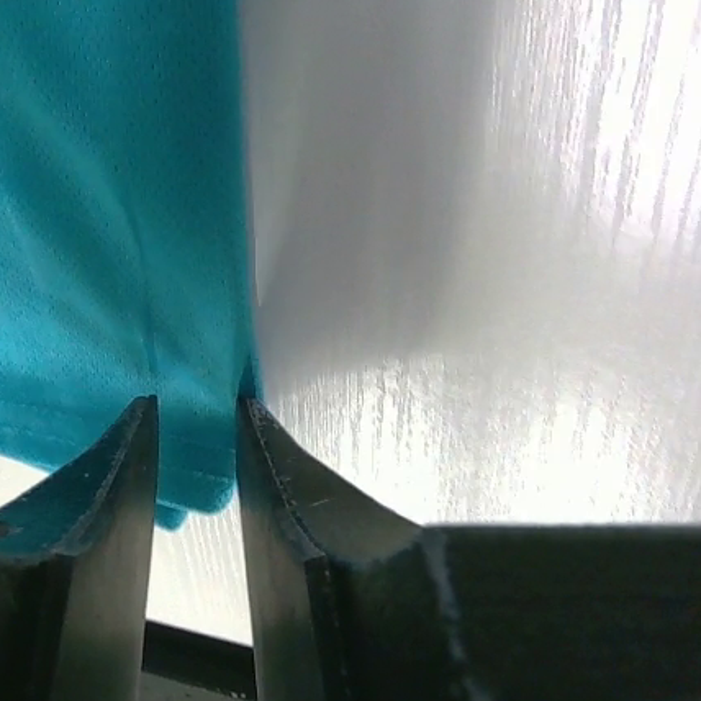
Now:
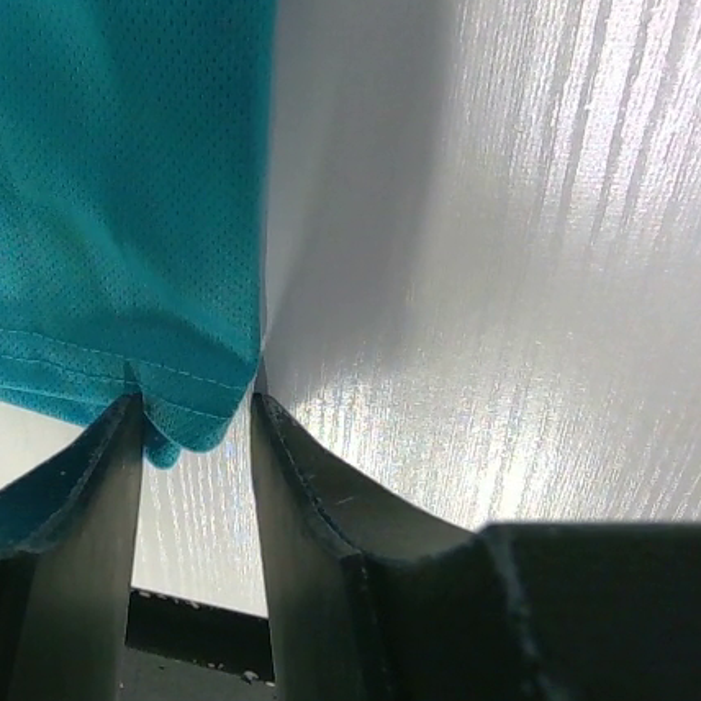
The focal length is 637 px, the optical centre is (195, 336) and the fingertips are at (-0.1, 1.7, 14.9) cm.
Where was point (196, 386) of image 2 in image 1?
[201, 452]
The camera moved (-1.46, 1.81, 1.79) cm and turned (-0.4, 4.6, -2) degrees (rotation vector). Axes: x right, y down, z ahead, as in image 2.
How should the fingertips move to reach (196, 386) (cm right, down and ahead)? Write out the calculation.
Match in image 1: (201, 452)
Lens distortion: small
With the camera's turn undone = (201, 452) rotated by (0.4, -4.6, 2) degrees = (146, 447)
Disparity in y = 447 − 386 = 61 px
Pixels from centre = 447 − 336 = 111 px
Depth = (focal length × move down − pixels from centre × move ahead) ÷ disparity = (637 × 1.81 − 111 × 1.79) ÷ 61 = (1152.97 − 198.69) ÷ 61 = 954.28 ÷ 61 = 15.6 cm
Right of the camera = (x − centre x) × depth ÷ focal length = (196 − 195) × 15.6 ÷ 637 = 0.0 cm
Down from the camera = (y − centre y) × depth ÷ focal length = (386 − 336) × 15.6 ÷ 637 = 1.2 cm
Offset = (right, down, depth) − fingertips = (0.0, 1.2, 15.6) − (-0.1, 1.7, 14.9) = (0.1, -0.5, 0.7) cm
Is that point where the fingertips would close? maybe
